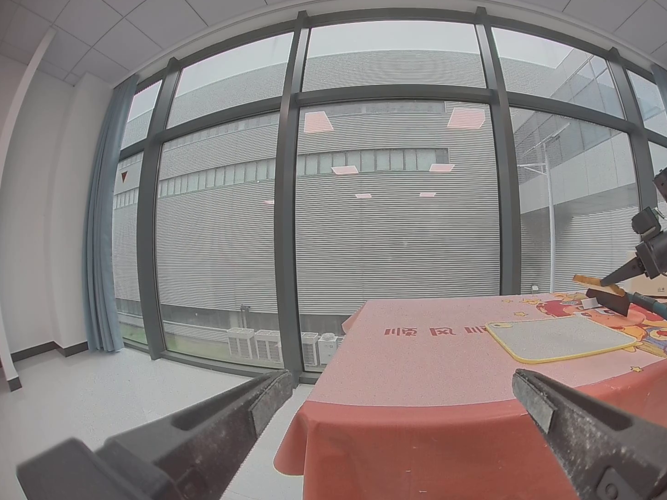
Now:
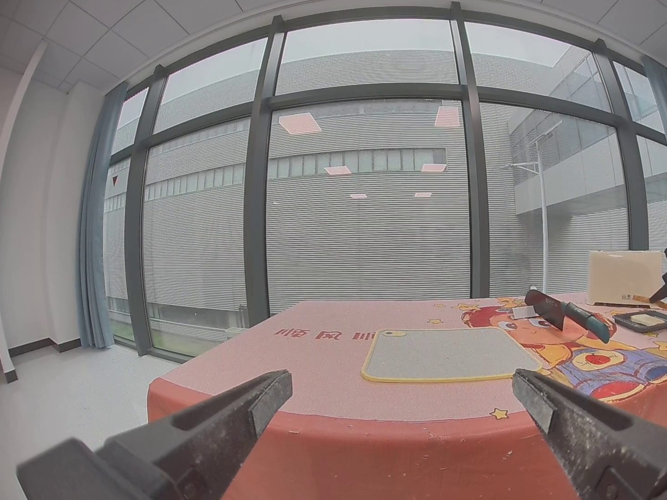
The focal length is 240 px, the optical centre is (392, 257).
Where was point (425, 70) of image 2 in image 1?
[450, 73]
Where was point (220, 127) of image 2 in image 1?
[235, 123]
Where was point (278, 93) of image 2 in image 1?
[305, 89]
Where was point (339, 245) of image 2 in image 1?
[368, 245]
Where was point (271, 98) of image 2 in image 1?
[298, 94]
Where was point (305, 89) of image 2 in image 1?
[331, 86]
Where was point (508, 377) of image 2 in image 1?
[620, 348]
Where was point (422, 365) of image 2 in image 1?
[555, 349]
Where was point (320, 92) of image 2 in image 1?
[347, 90]
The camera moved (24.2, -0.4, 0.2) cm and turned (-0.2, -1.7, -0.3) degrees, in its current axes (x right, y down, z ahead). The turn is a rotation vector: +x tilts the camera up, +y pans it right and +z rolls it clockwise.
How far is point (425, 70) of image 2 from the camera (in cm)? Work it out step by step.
Match in image 1: (450, 73)
Lens distortion: too large to triangulate
Depth ≈ 146.1 cm
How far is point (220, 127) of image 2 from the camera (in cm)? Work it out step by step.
Match in image 1: (235, 123)
Lens distortion: too large to triangulate
Depth ≈ 147.9 cm
